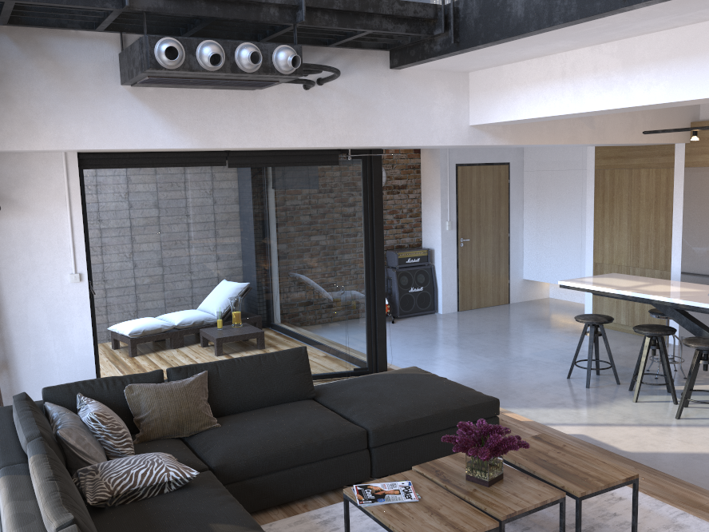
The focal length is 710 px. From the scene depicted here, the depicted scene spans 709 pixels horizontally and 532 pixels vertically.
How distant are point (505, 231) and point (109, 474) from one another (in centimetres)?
821

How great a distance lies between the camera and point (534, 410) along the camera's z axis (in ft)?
19.7

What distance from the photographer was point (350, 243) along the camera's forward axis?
6.39m

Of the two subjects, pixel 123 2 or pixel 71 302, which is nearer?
pixel 123 2

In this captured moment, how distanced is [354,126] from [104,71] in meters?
1.90

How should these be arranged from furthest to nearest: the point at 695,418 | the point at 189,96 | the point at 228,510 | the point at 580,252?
the point at 580,252 → the point at 695,418 → the point at 189,96 → the point at 228,510

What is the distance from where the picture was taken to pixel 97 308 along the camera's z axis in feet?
19.6

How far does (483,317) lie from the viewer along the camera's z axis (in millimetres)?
9843

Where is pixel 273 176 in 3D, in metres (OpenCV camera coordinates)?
(-0.70, -0.78, 6.16)

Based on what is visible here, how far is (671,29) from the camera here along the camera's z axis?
4.41 metres

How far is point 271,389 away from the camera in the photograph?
4.57 m

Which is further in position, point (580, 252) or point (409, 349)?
point (580, 252)

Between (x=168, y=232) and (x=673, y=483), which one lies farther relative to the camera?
(x=168, y=232)

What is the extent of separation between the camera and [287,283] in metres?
6.30

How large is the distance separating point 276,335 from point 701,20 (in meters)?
4.05

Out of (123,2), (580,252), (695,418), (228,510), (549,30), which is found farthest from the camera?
(580,252)

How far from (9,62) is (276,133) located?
5.94 ft

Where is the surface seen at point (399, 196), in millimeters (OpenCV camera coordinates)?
(646, -1001, 10157)

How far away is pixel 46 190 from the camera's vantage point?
16.0 feet

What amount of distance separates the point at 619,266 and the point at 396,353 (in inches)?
117

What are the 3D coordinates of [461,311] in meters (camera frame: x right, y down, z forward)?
(1.57, 0.66, 10.33)

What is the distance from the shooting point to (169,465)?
11.1 ft

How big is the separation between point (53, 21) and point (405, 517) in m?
3.60
